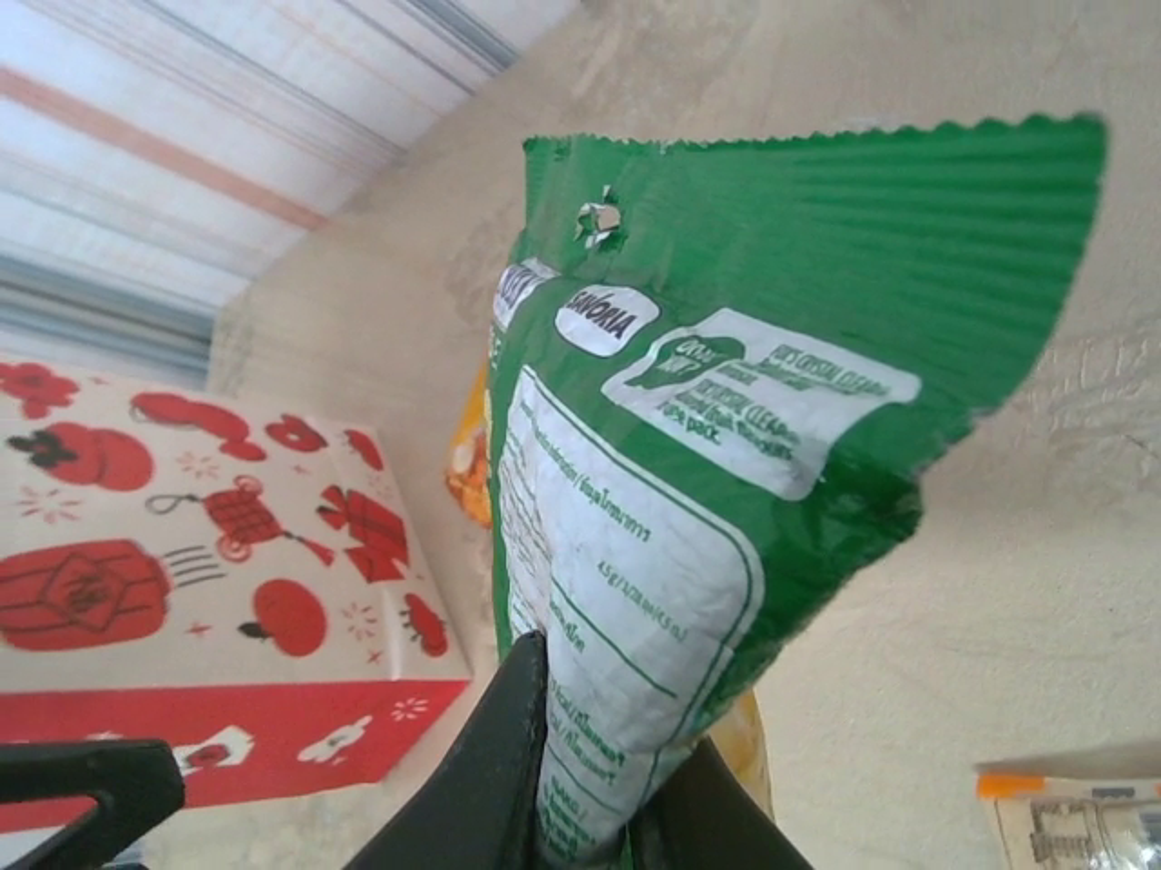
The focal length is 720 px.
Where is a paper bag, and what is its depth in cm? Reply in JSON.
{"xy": [182, 599], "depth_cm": 29.7}
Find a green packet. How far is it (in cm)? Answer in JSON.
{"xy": [726, 472], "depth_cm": 5.8}
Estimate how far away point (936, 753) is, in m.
0.230
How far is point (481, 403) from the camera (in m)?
0.409
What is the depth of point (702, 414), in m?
0.064
